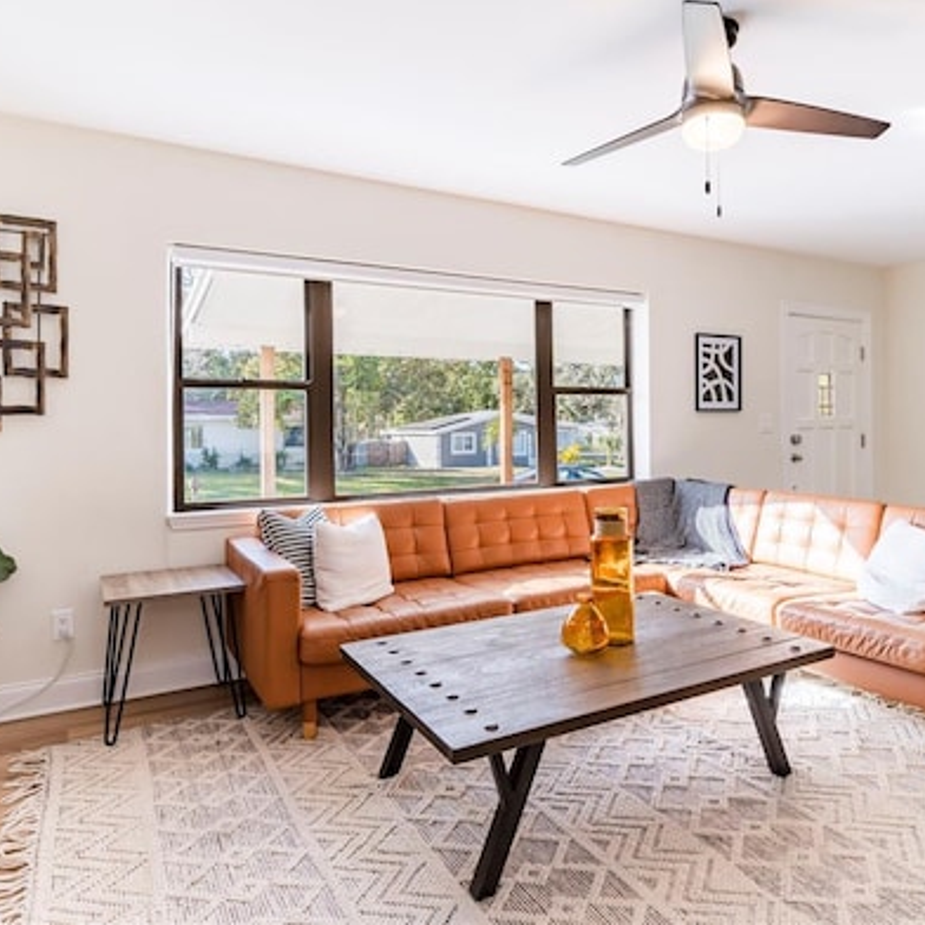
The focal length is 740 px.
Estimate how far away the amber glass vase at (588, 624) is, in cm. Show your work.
Opposite edges: (585, 593), (585, 655)
Real span: about 18.7 cm
Apparent span = 655 - 593 = 62 px
Depth = focal length * real span / apparent span = 740 * 18.7 / 62 = 223.2 cm
